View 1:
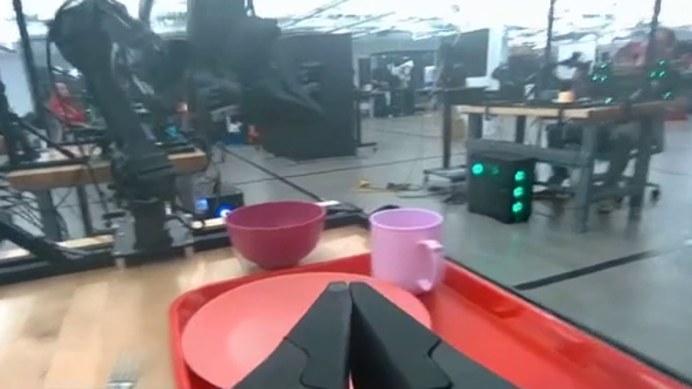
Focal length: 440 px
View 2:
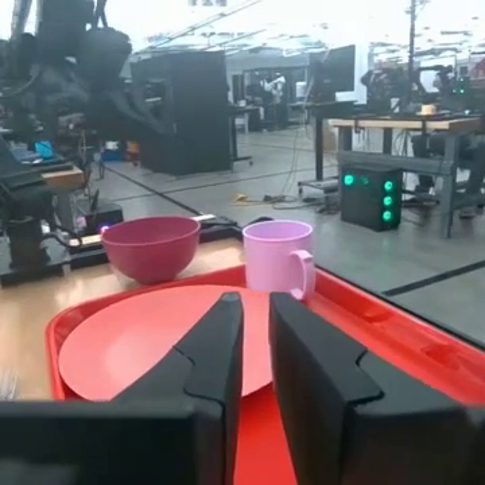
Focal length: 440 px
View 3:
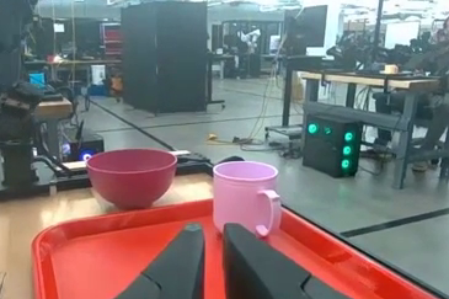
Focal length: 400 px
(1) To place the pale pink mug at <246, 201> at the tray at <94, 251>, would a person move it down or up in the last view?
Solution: down
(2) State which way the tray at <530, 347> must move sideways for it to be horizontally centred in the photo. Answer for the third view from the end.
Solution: left
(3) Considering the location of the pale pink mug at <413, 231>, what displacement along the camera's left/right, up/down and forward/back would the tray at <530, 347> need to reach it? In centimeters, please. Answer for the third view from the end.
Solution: 9.2 cm to the left, 11.0 cm up, 8.5 cm forward
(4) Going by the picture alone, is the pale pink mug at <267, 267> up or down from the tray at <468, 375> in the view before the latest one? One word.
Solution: up
